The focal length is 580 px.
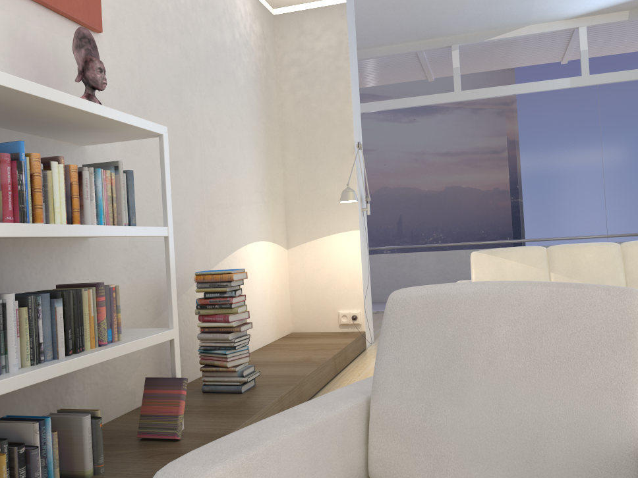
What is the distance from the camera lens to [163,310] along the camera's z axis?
3.43 m

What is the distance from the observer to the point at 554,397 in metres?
1.21

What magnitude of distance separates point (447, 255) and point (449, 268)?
189 millimetres

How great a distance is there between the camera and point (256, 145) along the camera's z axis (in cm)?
493

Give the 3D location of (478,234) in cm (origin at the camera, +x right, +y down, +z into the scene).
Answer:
(377, -10, 1373)

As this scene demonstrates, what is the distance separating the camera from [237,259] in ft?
14.6

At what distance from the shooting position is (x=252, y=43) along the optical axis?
16.4ft

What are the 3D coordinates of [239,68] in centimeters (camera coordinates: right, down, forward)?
(-64, -137, 469)

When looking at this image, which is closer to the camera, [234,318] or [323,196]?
[234,318]

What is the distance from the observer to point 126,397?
9.97 feet

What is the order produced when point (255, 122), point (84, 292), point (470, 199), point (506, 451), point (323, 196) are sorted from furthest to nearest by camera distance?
point (470, 199)
point (323, 196)
point (255, 122)
point (84, 292)
point (506, 451)

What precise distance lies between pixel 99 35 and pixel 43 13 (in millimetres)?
385

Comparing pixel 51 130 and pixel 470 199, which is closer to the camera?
pixel 51 130

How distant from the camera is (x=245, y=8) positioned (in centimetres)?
489

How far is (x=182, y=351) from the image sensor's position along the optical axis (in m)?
3.60

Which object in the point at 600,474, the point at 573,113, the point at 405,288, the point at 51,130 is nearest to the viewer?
the point at 600,474

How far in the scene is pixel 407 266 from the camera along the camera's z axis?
350 inches

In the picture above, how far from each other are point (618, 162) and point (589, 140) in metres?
0.43

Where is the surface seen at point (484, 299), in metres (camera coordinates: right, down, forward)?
(0.39, 0.14, 1.38)

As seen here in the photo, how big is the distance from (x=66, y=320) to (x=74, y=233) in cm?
31

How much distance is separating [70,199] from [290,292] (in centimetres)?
348

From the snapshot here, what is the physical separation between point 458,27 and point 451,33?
228 mm

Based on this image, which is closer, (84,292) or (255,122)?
(84,292)
